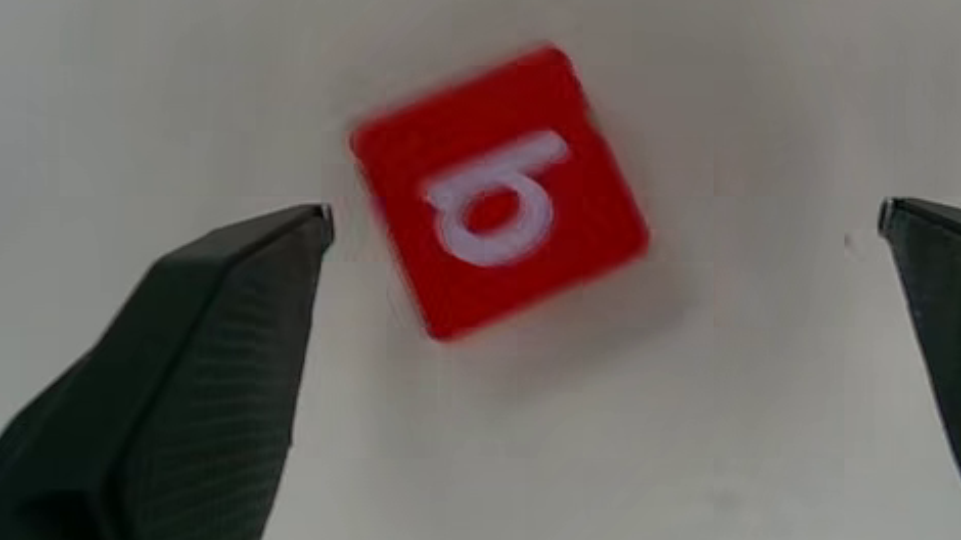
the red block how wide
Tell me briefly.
I'd say 1.4 inches.

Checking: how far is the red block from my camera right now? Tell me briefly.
Around 4.7 inches.

